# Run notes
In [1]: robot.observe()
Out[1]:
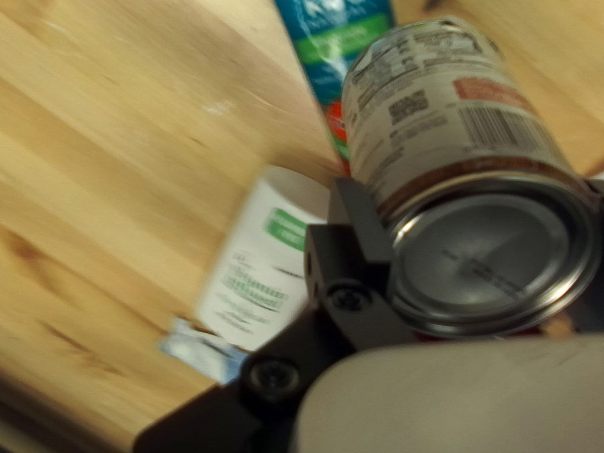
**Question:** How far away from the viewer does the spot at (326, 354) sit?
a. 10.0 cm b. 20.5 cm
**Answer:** a

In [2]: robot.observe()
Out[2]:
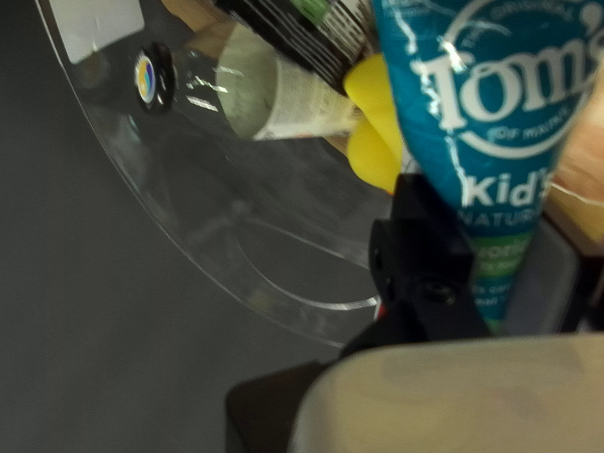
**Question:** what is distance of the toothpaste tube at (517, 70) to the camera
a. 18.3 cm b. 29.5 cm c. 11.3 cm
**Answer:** c

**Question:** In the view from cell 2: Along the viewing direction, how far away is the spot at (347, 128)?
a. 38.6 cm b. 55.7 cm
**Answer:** a

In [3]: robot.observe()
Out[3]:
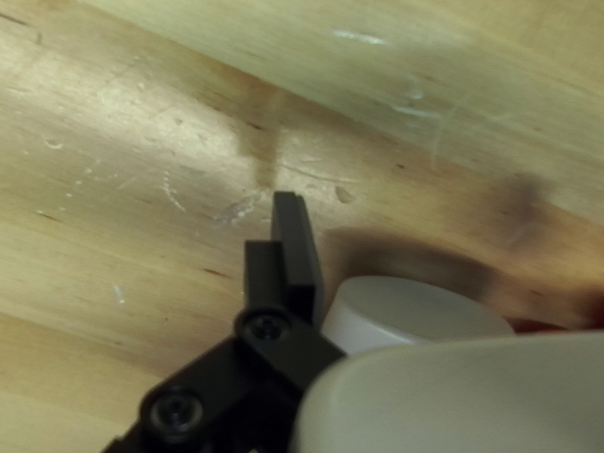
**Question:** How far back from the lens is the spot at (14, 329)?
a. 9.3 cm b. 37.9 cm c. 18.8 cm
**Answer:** c

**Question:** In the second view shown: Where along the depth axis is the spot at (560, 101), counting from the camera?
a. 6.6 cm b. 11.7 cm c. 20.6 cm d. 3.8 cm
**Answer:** b

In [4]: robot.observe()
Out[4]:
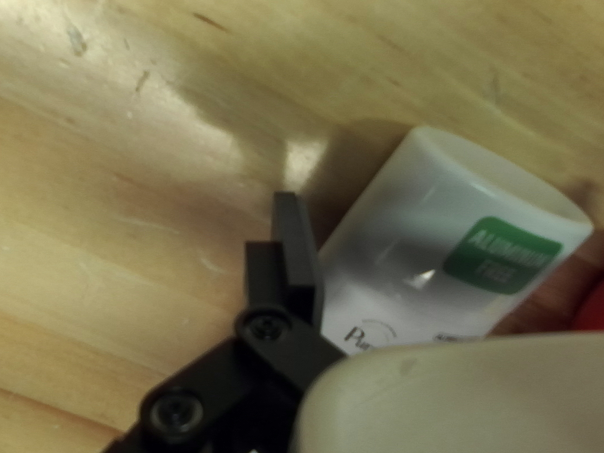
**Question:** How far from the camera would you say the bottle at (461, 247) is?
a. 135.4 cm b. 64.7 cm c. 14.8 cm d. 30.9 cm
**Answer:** c

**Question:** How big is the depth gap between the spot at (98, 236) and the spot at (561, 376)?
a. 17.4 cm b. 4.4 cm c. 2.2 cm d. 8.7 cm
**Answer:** d

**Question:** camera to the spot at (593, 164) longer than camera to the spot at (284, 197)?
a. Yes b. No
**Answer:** a

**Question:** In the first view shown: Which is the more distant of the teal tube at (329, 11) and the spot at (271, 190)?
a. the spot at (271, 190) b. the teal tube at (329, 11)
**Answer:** a

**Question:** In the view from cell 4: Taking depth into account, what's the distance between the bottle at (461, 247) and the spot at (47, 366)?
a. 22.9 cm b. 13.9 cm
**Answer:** b

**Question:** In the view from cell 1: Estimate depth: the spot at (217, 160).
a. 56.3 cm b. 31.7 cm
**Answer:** b

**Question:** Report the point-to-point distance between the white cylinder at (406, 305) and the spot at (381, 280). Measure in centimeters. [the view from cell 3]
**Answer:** 1.4 cm.

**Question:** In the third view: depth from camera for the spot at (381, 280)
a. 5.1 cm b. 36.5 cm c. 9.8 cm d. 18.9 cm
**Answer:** d

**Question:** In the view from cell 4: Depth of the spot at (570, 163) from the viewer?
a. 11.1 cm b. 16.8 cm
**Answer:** b

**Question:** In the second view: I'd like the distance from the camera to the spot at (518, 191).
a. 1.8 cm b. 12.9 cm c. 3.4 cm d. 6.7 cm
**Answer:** b

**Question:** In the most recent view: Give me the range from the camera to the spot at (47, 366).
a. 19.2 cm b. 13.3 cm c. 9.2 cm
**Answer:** a

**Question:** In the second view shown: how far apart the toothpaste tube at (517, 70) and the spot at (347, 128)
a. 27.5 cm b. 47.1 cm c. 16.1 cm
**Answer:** a

